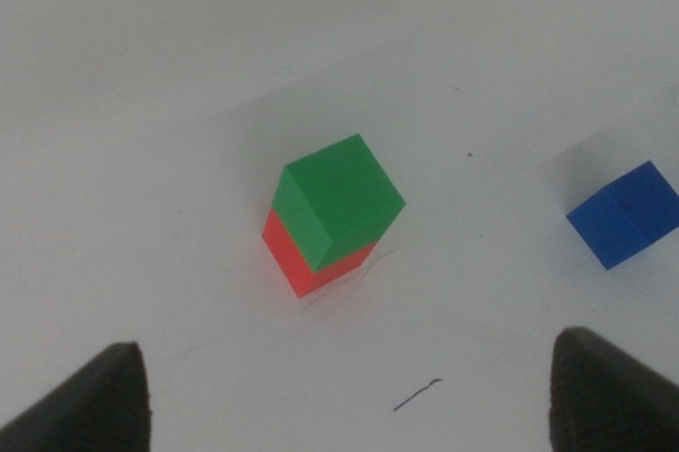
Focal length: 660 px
Input: open gripper how much for the blue cube at [629, 212]?
Options: 2 centimeters | 5 centimeters | 3 centimeters
Output: 5 centimeters
Input: The blue cube at [629, 212] and the green cube at [335, 196]: which of them is farther from the lens?
Options: the blue cube | the green cube
Output: the blue cube
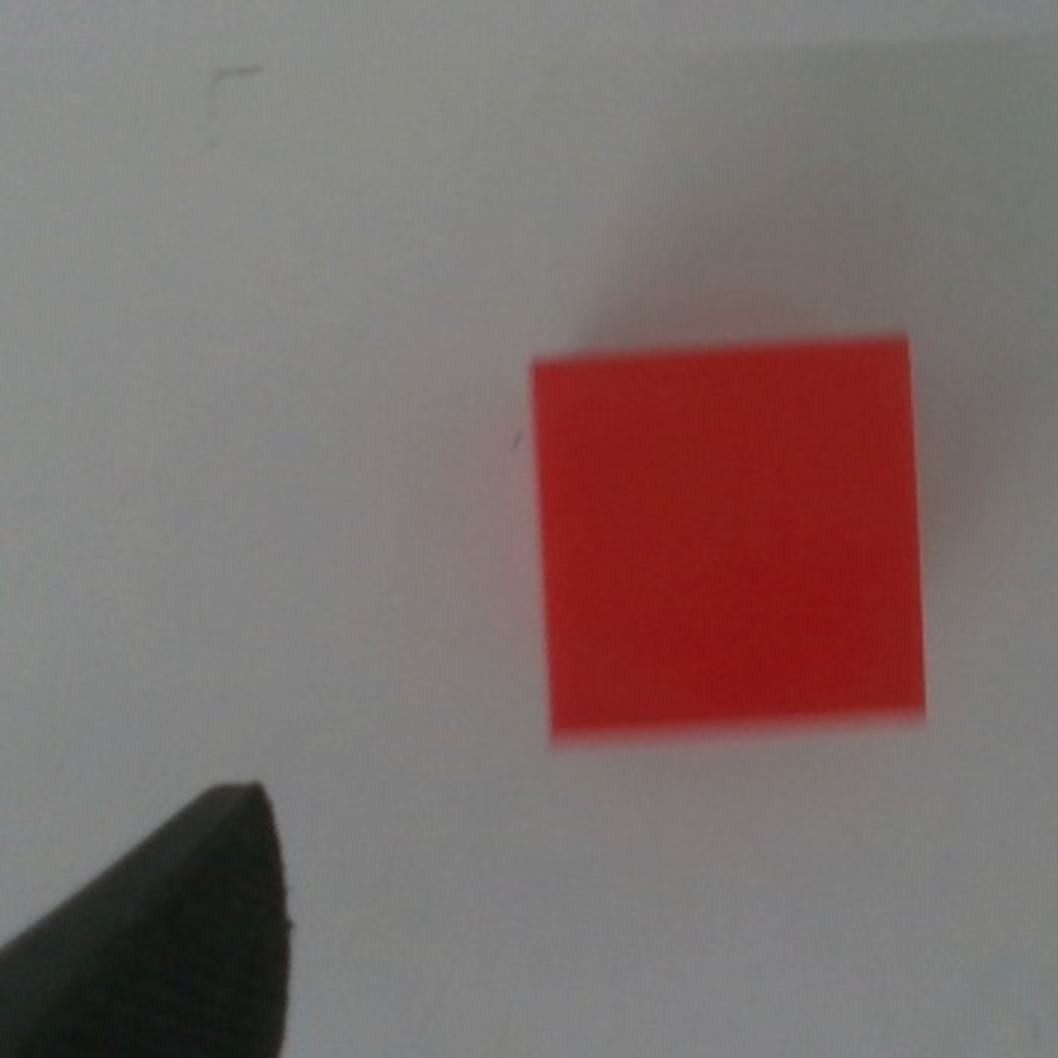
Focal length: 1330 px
Input: open gripper how much for the red cube at [730, 536]?
Options: 5 centimeters | 16 centimeters | 9 centimeters
Output: 5 centimeters
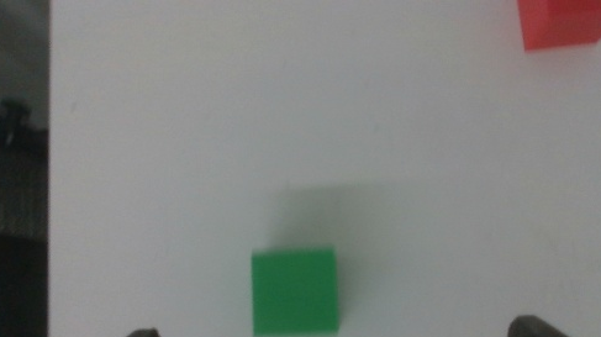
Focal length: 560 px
Input: open gripper how much for the green cube at [294, 293]?
Options: 22 centimeters | 46 centimeters | 5 centimeters | 10 centimeters
Output: 5 centimeters
